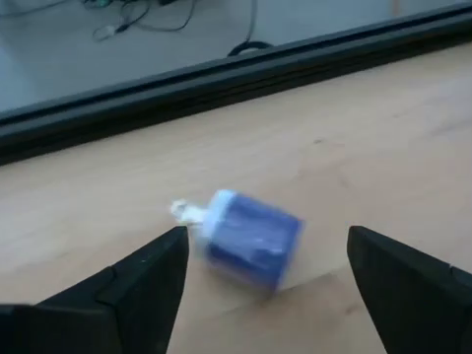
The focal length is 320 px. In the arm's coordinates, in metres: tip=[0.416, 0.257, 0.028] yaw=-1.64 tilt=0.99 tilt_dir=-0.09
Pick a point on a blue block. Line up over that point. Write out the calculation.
Blue block: at (250, 240)
Spot straight below the gripper: (266, 237)
Offset right in the picture ≈ -0.006 m
Offset up in the picture ≈ -0.001 m
Picture right, in the arm's axes = (cos(yaw), sin(yaw)) = (cos(-1.64), sin(-1.64)) = (-0.069, -0.998)
Picture up, in the arm's axes = (-sin(yaw), cos(yaw)) = (0.998, -0.069)
Move = offset right × picture right + offset up × picture up = -0.006 × (-0.069, -0.998) + (-0.001) × (0.998, -0.069) = (-0.001, 0.006) m
Target = tip + move = (0.416, 0.257) + (-0.001, 0.006) = (0.415, 0.263) m
Distance to move = √((-0.001)² + 0.006²) = 0.006 m
Lined up before moving (within 0.02 m)? 0.006 < 0.02, so yes
